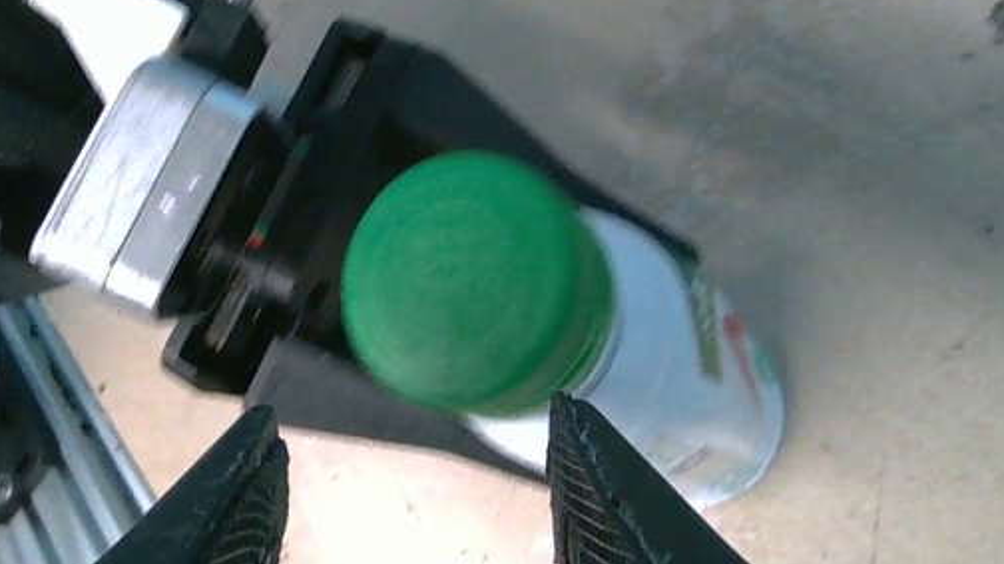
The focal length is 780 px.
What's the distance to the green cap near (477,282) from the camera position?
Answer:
About 4.5 in
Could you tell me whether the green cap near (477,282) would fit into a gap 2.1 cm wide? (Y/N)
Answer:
N
